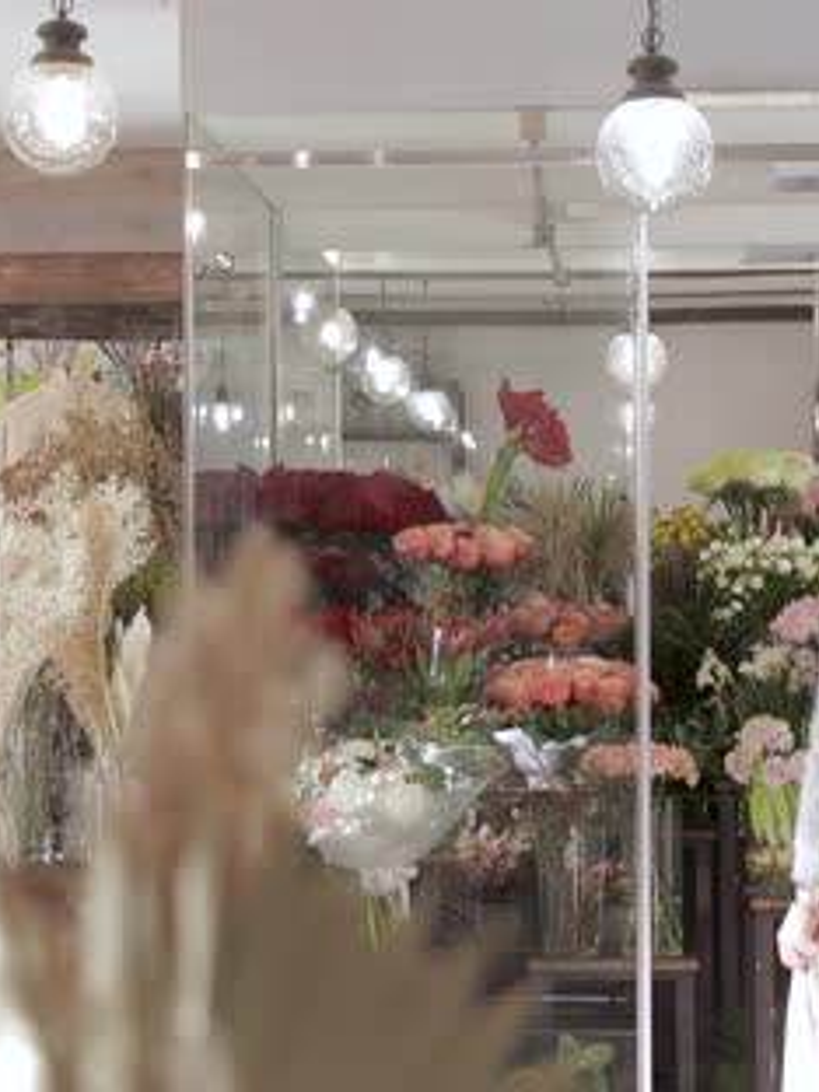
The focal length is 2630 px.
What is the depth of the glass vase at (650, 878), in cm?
510.5
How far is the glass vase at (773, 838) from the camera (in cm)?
505.9
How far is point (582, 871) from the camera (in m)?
5.121
